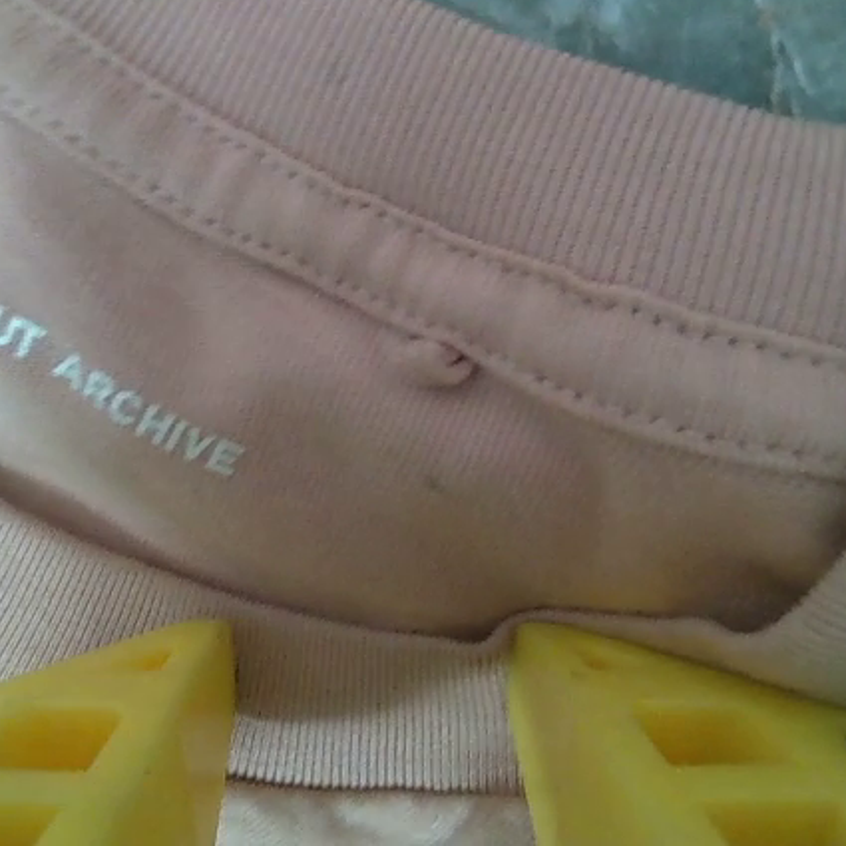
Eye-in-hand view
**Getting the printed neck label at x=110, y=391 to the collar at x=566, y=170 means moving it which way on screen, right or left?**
right

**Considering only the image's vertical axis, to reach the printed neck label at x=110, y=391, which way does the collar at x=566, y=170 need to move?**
down

